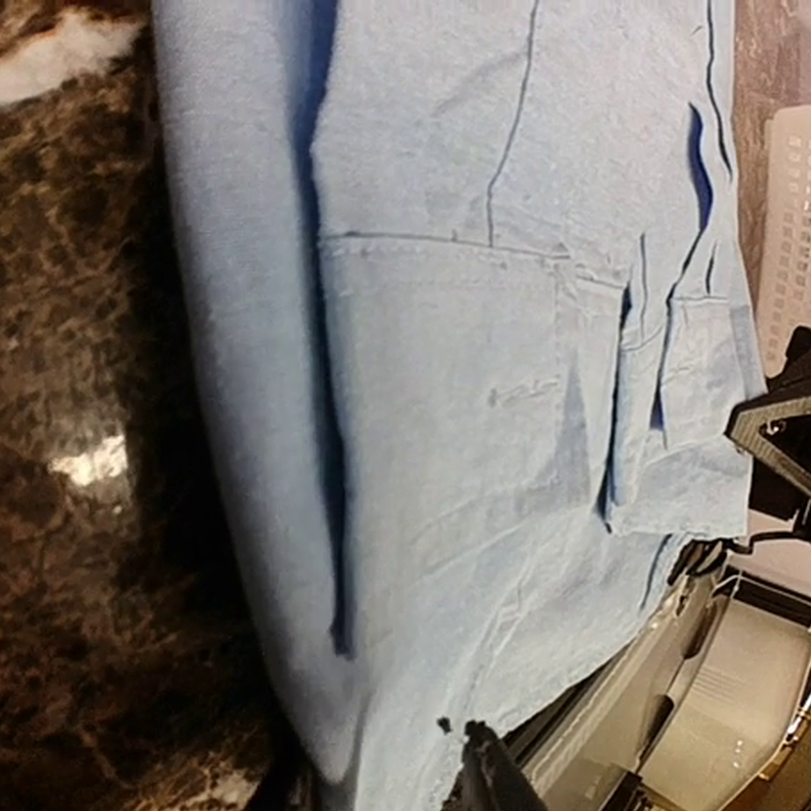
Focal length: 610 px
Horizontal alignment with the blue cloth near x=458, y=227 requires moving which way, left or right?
right

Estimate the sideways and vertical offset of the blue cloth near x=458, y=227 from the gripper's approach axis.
right by 1.1 centimeters and up by 7.8 centimeters

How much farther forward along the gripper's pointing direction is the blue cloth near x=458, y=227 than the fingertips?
3.9 centimeters

